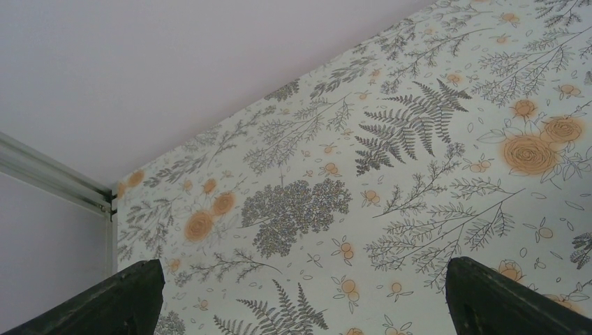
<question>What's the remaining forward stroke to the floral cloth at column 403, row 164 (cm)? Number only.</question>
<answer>22.3</answer>
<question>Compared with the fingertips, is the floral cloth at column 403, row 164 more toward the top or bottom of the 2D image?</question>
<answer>Top</answer>
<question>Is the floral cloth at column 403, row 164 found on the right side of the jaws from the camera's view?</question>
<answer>Yes</answer>
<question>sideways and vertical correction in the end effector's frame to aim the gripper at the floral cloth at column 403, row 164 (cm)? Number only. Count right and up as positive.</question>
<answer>[10.9, -6.2]</answer>
